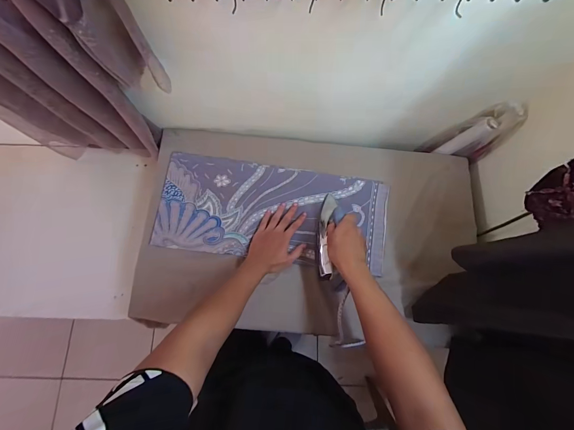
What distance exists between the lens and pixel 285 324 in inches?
25.99

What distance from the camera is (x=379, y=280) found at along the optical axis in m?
0.663

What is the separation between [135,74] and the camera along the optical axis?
541 mm

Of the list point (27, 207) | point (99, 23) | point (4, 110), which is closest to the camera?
point (99, 23)

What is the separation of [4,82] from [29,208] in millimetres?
853

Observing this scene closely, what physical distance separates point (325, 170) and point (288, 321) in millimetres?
401

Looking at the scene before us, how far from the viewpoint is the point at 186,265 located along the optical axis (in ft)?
2.292

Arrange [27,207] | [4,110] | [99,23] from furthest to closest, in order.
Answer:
[27,207] > [4,110] > [99,23]

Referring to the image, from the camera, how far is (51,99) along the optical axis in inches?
24.13

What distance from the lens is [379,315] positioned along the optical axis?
17.66 inches

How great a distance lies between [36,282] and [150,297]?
1.194 meters

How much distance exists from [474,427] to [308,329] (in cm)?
41.9

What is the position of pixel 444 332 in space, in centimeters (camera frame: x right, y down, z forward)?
(34.5, 25.9, 63.7)

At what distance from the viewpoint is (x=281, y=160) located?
30.94 inches

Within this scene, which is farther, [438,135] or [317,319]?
[438,135]

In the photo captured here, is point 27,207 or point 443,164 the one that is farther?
point 27,207

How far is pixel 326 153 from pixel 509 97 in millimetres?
414

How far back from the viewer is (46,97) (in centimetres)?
60.5

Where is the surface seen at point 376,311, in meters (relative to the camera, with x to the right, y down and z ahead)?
(0.139, 0.151, 0.454)

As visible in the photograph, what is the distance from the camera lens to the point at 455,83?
67.3cm

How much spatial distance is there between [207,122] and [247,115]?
9.9 centimetres

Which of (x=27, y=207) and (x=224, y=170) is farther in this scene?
(x=27, y=207)

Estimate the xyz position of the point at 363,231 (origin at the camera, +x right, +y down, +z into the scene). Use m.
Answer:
(0.186, 0.039, 0.704)
